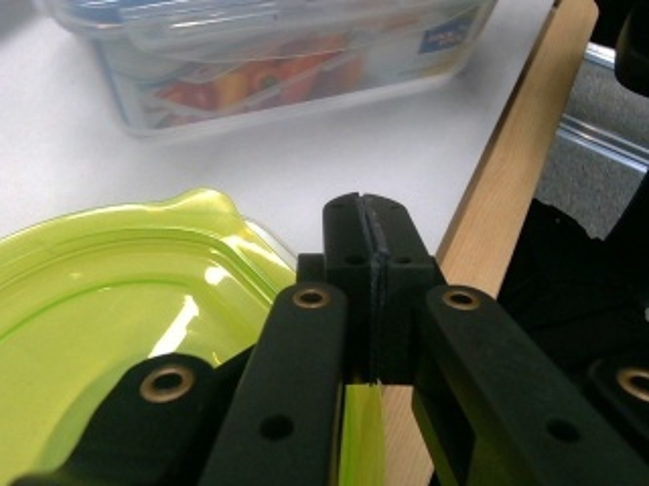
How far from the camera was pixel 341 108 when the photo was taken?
22.3cm

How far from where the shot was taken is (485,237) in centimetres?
20.2

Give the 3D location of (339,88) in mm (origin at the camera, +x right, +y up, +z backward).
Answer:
(7, 74, -210)

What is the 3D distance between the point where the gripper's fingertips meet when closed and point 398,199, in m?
0.093

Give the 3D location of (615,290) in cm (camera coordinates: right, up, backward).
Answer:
(20.3, -3.3, -30.1)

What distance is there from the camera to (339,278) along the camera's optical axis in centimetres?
8.9

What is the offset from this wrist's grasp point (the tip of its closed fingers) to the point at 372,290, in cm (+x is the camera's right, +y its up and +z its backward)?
(-0.2, -0.8, 2.2)

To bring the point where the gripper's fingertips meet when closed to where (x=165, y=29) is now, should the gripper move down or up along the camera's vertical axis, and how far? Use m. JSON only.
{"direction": "up", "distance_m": 0.074}

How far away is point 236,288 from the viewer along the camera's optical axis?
0.554ft

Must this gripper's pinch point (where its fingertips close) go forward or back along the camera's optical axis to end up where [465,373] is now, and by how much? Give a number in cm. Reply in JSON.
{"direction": "back", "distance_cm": 5.0}

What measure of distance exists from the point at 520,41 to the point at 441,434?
0.270 meters

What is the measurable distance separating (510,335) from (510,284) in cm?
24.5

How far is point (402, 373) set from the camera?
0.291ft

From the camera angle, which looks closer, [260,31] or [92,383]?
[92,383]

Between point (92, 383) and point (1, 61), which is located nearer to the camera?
point (92, 383)

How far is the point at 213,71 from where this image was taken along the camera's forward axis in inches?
6.86

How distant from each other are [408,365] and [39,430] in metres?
0.111

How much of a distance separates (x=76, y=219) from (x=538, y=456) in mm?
176

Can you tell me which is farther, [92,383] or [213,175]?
[213,175]

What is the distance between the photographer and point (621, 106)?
118.6cm

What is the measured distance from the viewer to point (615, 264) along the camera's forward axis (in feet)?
1.137

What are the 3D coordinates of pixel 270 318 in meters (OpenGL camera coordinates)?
(-0.009, -0.013, -0.074)

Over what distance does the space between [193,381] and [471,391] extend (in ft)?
0.128

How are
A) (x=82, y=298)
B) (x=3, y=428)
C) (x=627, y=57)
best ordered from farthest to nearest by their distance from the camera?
(x=627, y=57)
(x=82, y=298)
(x=3, y=428)

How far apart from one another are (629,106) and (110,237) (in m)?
1.424

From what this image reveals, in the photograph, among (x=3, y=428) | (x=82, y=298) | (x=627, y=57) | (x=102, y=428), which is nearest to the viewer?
(x=102, y=428)

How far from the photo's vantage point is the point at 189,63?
16.7 centimetres
